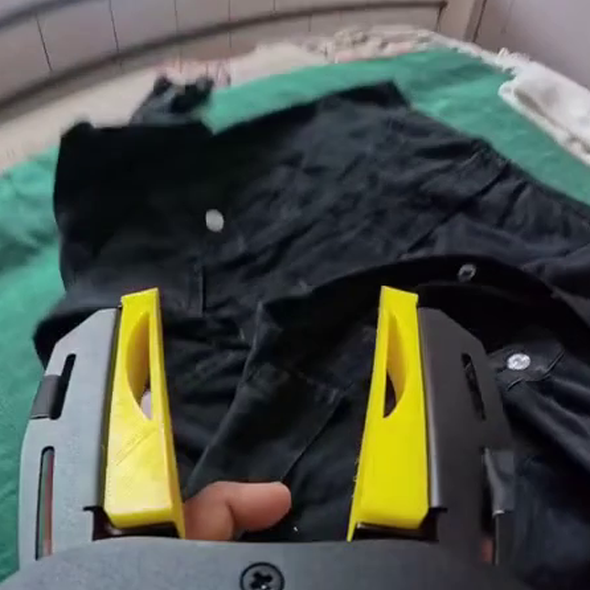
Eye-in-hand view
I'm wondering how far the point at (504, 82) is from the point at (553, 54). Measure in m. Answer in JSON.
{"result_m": 1.710}
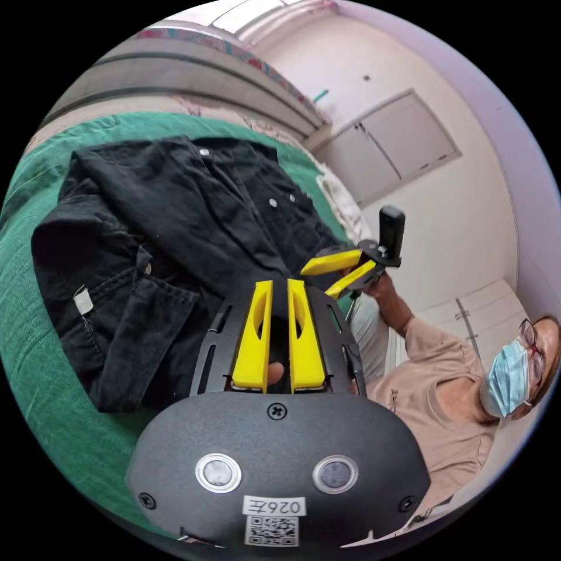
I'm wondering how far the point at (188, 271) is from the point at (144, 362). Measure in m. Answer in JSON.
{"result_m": 0.131}
